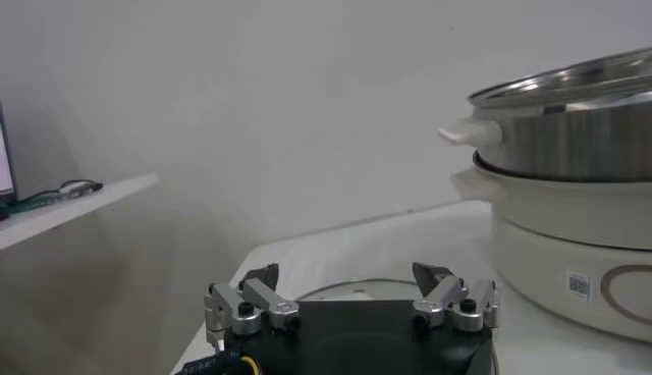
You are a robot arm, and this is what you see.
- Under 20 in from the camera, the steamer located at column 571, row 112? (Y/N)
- Y
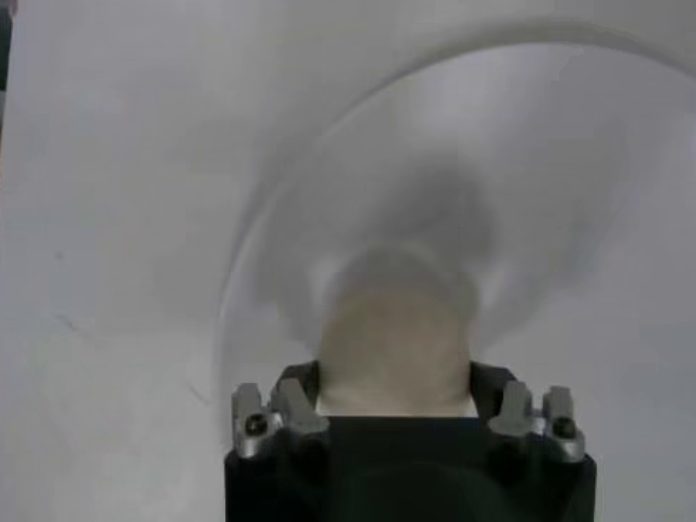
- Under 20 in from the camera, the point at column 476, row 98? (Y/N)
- Y
